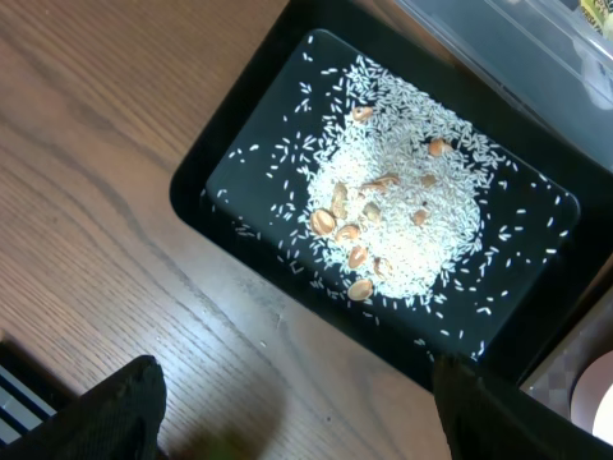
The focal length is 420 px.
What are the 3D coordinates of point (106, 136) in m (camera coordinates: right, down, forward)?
(-0.159, -0.074, 0.323)

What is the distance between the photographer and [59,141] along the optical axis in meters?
0.32

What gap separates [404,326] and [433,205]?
9.4 centimetres

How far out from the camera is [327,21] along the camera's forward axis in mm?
306

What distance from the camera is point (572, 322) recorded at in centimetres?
31.3

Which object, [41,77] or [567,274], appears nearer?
[567,274]

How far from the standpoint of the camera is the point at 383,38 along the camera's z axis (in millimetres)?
299

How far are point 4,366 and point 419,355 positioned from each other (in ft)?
1.06

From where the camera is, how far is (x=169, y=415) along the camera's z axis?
1.078 feet

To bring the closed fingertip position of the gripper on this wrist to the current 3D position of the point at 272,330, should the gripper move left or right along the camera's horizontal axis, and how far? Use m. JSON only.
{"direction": "left", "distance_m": 0.023}

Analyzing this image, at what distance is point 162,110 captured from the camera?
0.32 metres

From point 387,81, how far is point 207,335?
24.0 centimetres

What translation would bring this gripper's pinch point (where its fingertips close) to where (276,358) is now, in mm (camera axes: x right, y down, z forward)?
(-20, 67, 229)

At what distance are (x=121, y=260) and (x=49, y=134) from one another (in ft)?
0.38

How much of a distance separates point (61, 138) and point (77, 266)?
103 mm

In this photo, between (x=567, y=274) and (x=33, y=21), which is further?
(x=33, y=21)

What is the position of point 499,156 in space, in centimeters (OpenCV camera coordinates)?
(14.4, -5.5, 31.2)

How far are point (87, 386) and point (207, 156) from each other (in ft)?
0.70

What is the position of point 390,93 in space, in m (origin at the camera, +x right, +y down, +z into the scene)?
(0.063, -0.102, 0.314)

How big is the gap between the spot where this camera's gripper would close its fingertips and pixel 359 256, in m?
0.23

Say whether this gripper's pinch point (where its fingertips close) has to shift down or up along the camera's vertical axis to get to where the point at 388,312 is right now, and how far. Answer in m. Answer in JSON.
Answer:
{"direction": "down", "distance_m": 0.029}

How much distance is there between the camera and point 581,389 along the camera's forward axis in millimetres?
304

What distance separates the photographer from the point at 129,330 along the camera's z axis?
1.074 feet

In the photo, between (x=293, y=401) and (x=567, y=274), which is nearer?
(x=567, y=274)

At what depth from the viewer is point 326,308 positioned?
0.31 m
